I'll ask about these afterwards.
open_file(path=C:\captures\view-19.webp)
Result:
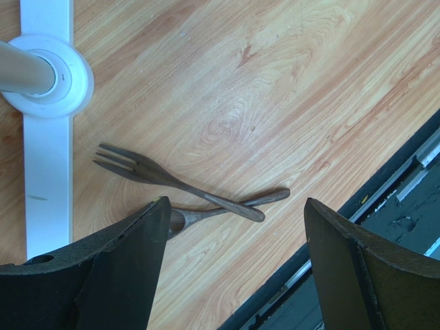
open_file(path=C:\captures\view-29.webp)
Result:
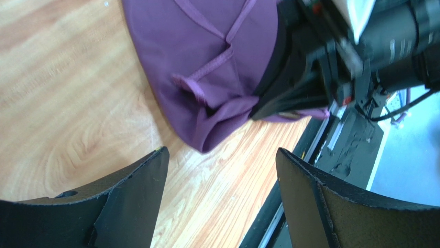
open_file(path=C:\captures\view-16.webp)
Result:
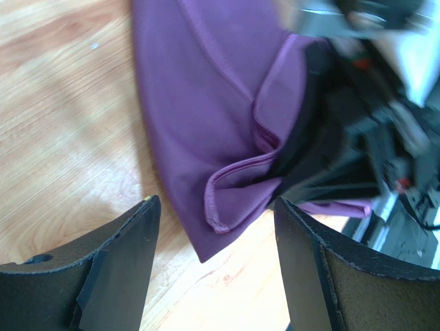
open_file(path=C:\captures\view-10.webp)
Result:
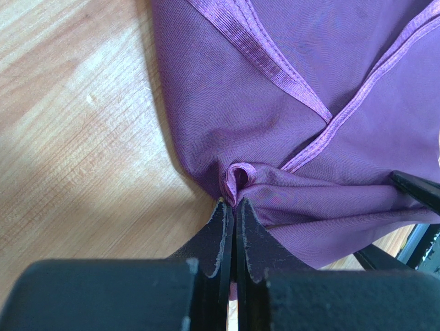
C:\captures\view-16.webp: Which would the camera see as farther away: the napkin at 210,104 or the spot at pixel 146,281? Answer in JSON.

{"answer": "napkin at 210,104"}

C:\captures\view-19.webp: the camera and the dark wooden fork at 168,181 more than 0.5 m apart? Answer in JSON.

{"answer": false}

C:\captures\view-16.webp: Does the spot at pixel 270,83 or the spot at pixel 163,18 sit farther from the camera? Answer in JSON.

{"answer": "spot at pixel 270,83"}

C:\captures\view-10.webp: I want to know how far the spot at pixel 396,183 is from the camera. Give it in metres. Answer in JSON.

{"answer_m": 0.186}

